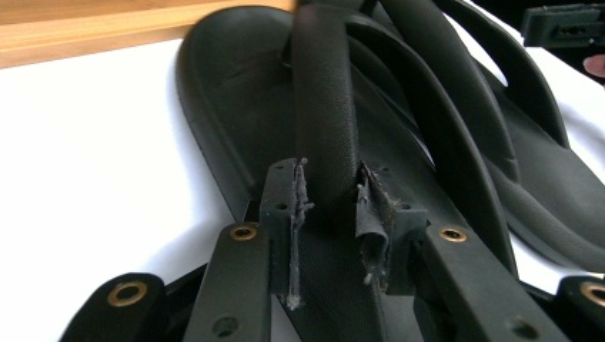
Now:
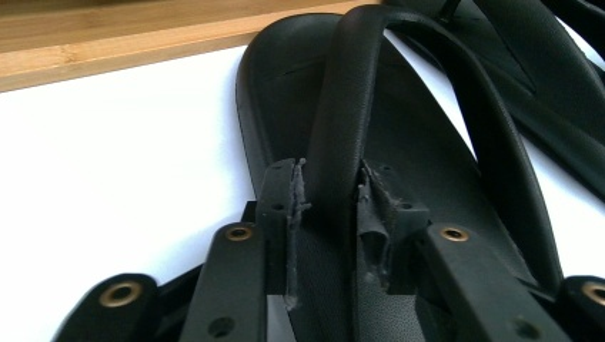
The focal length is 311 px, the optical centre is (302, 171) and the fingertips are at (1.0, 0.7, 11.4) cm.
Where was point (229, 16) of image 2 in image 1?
[115, 8]
